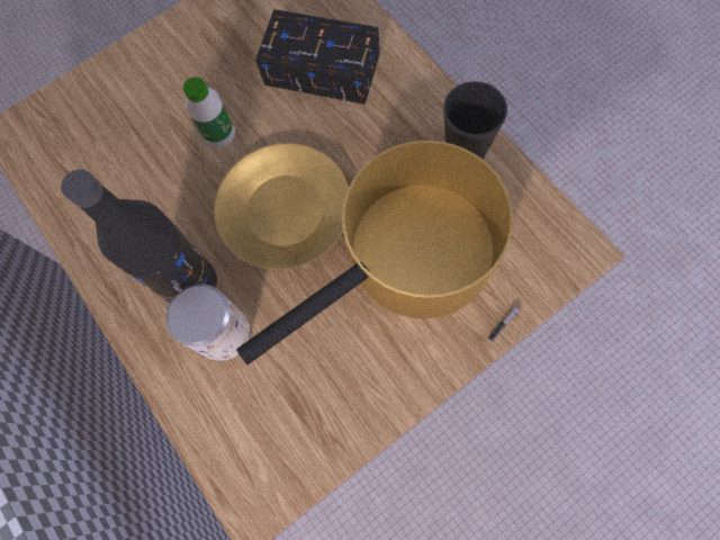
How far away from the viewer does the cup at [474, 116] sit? 0.814 metres.
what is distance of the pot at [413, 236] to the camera 0.808 metres.
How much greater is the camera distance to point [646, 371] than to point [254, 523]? 0.649 metres.
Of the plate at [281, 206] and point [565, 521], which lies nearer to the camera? The plate at [281, 206].
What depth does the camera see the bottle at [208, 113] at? 0.794 metres.
